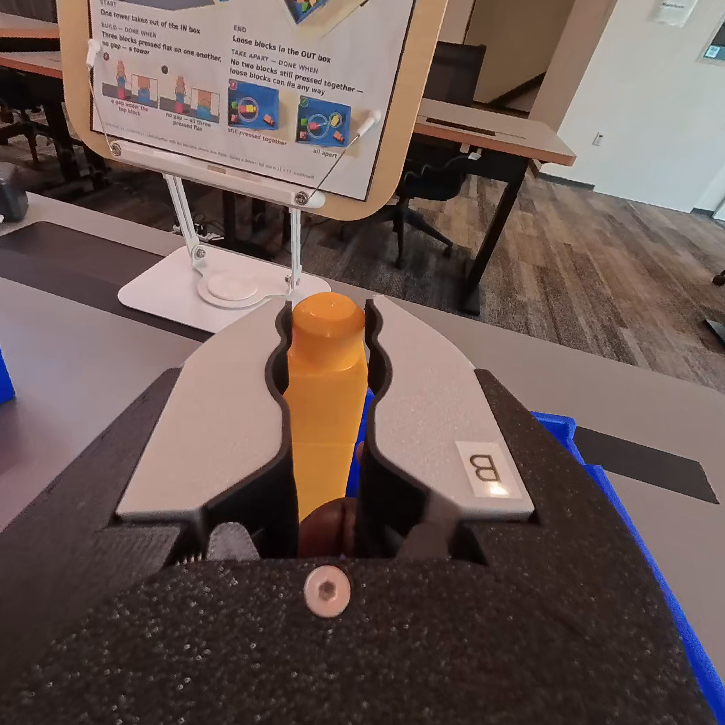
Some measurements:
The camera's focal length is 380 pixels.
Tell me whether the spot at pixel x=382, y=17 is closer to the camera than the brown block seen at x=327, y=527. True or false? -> false
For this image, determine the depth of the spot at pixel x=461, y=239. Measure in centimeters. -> 249.4 centimeters
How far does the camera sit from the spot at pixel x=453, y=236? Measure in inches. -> 98.0 inches
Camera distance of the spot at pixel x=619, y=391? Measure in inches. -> 18.8 inches
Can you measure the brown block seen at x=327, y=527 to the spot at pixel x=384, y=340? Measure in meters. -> 0.114 meters
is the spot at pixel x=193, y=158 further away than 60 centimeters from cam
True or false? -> false
